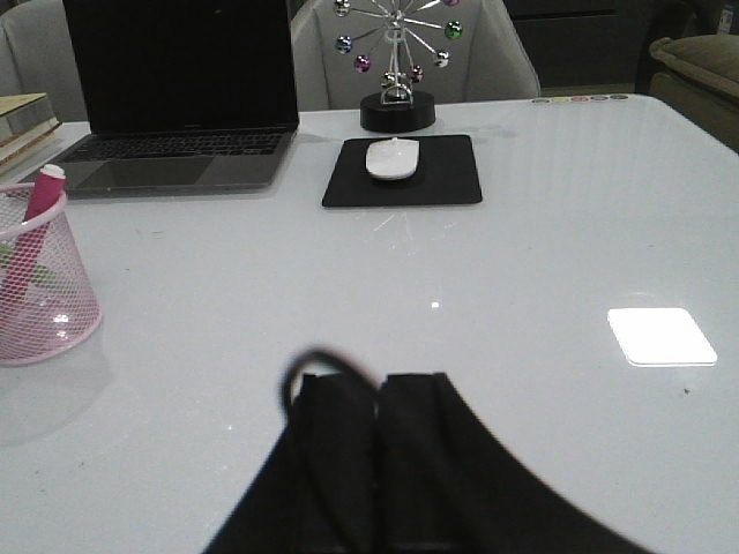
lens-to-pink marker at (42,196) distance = 38.3 centimetres.
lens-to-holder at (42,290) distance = 38.3 centimetres.
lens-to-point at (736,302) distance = 40.6 centimetres.
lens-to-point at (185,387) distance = 36.6 centimetres.
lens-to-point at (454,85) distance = 100.9 centimetres.
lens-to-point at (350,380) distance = 36.4 centimetres.
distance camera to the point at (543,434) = 31.6 centimetres.
